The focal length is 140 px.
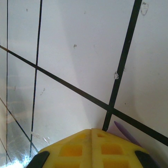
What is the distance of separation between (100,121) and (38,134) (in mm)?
102

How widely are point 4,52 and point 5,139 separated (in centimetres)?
16.8

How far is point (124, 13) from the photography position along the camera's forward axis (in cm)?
7.2

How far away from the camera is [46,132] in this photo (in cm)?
14.6

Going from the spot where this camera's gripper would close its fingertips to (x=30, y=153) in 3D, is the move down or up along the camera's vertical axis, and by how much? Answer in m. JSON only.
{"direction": "down", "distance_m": 0.058}

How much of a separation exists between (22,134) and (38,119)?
0.211 feet

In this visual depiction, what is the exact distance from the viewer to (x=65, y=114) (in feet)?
0.39

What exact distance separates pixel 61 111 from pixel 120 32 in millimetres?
82

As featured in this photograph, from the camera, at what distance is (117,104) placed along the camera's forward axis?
3.16 inches

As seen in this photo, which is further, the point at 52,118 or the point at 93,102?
the point at 52,118

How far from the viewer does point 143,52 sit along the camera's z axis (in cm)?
6.7

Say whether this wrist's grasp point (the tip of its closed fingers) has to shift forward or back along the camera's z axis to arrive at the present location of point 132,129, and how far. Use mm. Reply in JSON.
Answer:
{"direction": "back", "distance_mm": 18}

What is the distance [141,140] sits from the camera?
0.07 meters

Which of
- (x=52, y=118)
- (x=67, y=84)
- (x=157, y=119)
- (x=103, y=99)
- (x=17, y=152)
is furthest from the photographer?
(x=17, y=152)

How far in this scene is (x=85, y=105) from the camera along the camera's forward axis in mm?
100

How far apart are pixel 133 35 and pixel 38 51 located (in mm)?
104

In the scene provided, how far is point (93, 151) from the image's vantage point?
0.06 m

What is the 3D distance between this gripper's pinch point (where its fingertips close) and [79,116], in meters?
0.02

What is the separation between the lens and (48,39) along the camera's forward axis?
0.13 m

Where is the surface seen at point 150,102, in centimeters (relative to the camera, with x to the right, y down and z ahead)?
(3.2, 0.9, 6.7)

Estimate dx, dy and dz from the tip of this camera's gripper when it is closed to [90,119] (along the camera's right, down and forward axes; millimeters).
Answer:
(0, -10, 5)

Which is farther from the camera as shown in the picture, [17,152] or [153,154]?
[17,152]

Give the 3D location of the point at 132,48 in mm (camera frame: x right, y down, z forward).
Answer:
(25, -18, 71)

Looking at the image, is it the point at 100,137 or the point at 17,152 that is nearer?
the point at 100,137

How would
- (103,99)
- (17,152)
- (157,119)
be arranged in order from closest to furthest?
(157,119), (103,99), (17,152)

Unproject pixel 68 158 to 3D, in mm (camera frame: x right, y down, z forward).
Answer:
(-7, 32, 59)

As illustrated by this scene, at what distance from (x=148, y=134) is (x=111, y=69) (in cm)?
4.0
